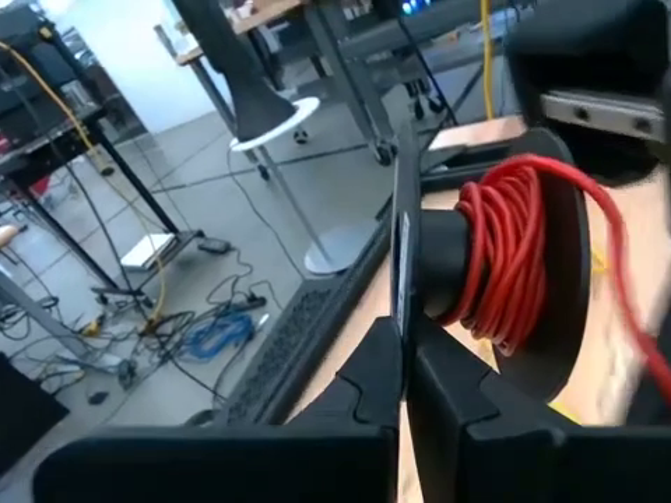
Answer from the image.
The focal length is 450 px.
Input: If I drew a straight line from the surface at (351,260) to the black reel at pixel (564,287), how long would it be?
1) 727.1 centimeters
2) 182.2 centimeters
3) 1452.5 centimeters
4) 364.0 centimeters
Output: 2)
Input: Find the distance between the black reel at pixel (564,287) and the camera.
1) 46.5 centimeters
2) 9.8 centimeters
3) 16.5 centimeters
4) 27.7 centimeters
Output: 2)
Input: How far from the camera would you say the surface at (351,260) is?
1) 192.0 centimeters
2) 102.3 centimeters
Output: 1)
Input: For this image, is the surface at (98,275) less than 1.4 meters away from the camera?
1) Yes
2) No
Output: 2)
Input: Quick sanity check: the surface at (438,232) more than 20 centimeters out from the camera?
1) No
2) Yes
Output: 1)
